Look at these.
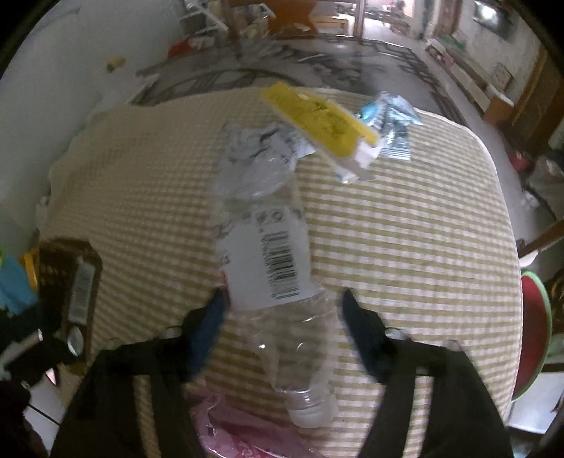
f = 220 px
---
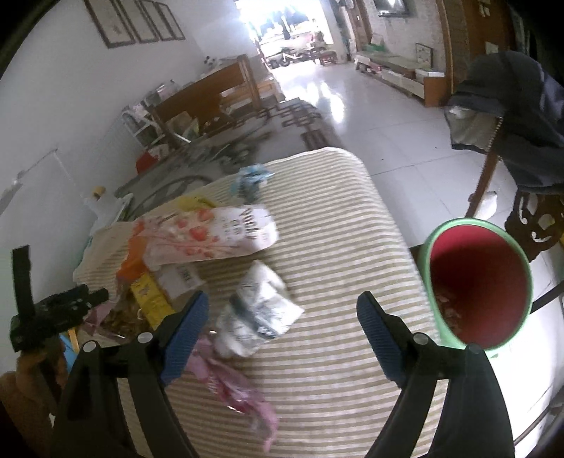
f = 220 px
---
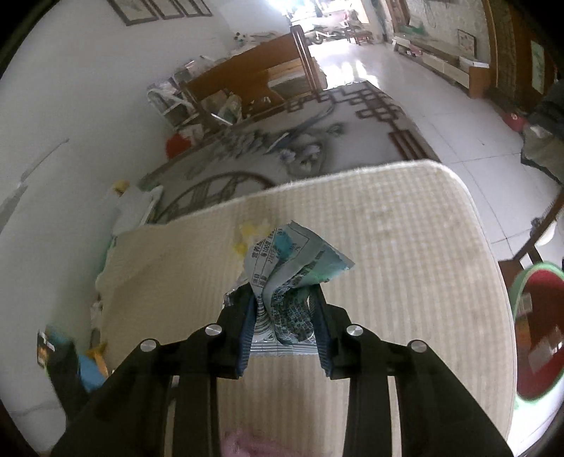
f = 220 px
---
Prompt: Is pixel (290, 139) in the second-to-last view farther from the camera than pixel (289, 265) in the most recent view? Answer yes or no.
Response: Yes.

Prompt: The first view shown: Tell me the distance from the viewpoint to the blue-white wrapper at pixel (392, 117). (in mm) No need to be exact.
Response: 175

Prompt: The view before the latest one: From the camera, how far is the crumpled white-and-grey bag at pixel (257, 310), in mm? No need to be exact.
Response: 195

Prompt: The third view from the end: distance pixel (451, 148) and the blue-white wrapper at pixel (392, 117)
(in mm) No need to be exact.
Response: 99

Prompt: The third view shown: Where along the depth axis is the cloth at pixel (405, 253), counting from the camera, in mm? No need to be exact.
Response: 213

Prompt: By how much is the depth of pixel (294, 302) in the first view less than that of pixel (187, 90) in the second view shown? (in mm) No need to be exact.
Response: 479

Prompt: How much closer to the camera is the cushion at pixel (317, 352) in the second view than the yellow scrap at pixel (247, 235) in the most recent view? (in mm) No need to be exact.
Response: 68

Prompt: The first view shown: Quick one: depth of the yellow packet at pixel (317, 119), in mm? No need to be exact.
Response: 156

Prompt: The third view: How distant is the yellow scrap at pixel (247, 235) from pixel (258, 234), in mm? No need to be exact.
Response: 14

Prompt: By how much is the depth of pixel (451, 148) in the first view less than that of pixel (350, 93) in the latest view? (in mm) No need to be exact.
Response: 238

